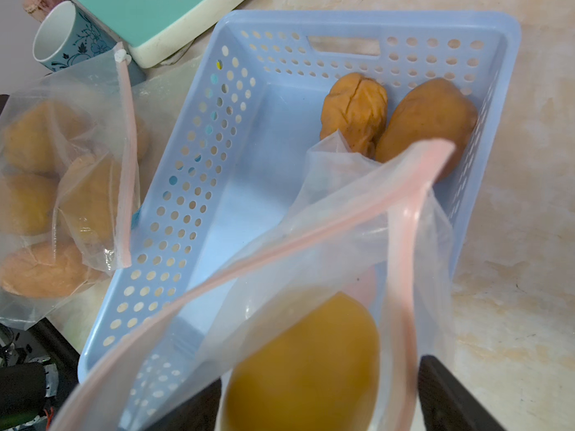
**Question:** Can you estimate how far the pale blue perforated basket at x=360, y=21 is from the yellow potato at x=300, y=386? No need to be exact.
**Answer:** 0.23 m

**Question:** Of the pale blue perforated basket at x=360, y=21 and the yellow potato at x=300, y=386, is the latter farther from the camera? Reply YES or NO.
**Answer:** NO

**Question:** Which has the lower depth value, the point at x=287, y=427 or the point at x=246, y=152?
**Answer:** The point at x=287, y=427

